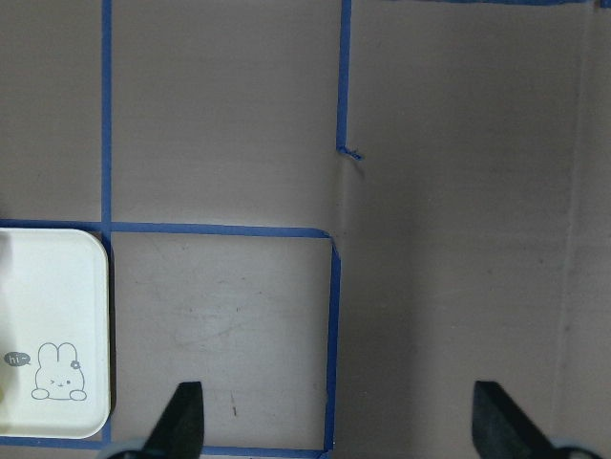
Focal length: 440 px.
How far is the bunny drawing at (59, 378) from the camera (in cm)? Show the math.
True size ≈ 6.0 cm
Opposite edges: (59, 398), (60, 344)
Size in the image = sqrt((60 - 59)^2 + (398 - 344)^2) = 54 px
Distance from the camera = focal length * true size / size in the image = 440 * 6.0 / 54 = 48.9 cm
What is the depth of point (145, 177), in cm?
45.8
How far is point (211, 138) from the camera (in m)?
0.454
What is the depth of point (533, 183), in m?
0.454
